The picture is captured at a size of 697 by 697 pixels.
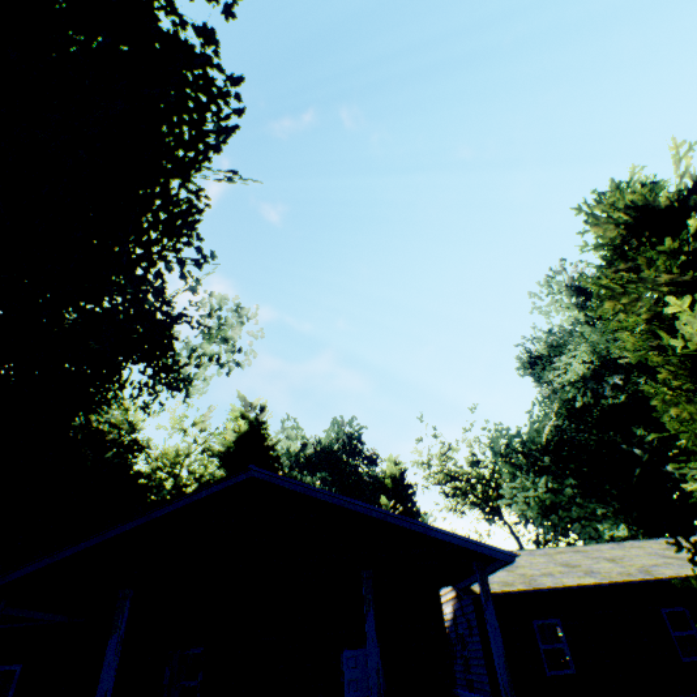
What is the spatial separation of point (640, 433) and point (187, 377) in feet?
104

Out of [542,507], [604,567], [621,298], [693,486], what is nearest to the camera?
[693,486]

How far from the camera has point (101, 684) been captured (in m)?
7.86

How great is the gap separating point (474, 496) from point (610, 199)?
52.3 meters

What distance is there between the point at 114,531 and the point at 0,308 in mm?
13923

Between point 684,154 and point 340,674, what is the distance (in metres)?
16.7

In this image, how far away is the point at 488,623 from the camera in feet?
27.9

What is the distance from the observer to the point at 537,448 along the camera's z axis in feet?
104

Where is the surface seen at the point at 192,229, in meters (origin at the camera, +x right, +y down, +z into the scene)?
(-6.76, -5.17, 18.24)

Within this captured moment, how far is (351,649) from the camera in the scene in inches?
483

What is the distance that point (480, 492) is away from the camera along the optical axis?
172ft

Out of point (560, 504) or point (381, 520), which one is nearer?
point (381, 520)

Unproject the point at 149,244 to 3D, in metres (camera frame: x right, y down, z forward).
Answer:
(-7.71, -4.02, 16.36)

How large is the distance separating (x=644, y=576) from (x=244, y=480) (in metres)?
15.3

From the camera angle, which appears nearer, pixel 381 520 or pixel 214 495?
pixel 381 520

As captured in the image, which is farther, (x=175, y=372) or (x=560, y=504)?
(x=560, y=504)

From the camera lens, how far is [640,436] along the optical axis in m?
30.2

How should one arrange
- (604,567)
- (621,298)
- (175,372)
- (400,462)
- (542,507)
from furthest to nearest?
1. (400,462)
2. (542,507)
3. (175,372)
4. (604,567)
5. (621,298)

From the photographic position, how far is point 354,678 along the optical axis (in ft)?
39.0

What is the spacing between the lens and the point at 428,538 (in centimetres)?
941

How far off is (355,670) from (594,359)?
83.6ft

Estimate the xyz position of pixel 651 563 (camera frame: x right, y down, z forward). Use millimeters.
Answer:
(12494, 8850, 16950)

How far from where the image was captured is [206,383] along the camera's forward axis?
29032mm
